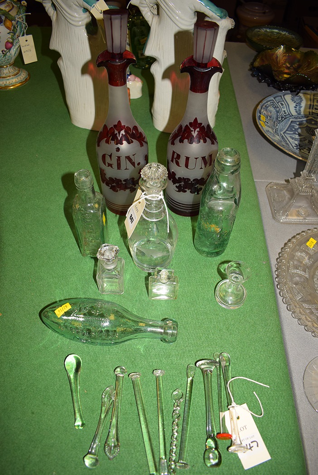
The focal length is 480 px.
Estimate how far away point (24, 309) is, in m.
0.797
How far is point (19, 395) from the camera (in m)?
0.715
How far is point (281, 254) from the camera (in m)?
0.873
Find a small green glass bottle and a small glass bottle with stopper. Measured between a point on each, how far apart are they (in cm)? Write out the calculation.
Small green glass bottle: at (219, 204), depth ≈ 79.0 cm
Small glass bottle with stopper: at (153, 222), depth ≈ 78.9 cm
Offset in the image plane ≈ 11.1 cm
Depth offset = 79.0 − 78.9 = 0.1 cm
Total distance = √(offset in the image plane² + depth offset²) = √(11.1² + 0.1²) = 11.1 cm
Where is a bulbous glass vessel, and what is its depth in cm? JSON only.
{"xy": [104, 322], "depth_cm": 73.2}
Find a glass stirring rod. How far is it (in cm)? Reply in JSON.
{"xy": [185, 418], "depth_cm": 69.8}
